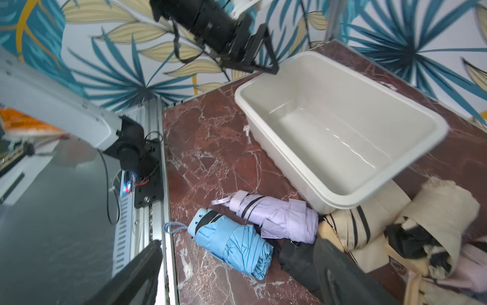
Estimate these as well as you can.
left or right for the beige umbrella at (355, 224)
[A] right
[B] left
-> A
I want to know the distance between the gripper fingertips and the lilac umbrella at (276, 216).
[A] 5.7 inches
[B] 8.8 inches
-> B
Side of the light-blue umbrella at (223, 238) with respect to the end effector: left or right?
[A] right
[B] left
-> B
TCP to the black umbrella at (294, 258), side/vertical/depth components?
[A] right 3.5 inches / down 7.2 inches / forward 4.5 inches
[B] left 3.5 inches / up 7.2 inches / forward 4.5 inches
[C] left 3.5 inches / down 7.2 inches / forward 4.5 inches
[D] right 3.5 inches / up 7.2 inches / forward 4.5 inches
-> A
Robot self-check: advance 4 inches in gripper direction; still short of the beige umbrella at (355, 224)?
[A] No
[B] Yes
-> B
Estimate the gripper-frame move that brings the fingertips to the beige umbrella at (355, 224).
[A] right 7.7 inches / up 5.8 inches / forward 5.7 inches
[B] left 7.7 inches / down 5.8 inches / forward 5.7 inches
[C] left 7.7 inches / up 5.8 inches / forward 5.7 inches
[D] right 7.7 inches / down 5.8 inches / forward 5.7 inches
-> D
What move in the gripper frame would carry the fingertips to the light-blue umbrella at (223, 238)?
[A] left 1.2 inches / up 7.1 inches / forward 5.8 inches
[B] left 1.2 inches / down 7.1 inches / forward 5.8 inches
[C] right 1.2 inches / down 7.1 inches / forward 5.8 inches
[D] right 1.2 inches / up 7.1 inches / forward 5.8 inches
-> B
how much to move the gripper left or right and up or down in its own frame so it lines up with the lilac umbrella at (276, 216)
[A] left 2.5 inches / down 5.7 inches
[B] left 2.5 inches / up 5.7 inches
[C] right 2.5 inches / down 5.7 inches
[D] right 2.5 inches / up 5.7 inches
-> C
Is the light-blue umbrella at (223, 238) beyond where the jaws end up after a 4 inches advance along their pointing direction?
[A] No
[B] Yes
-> B
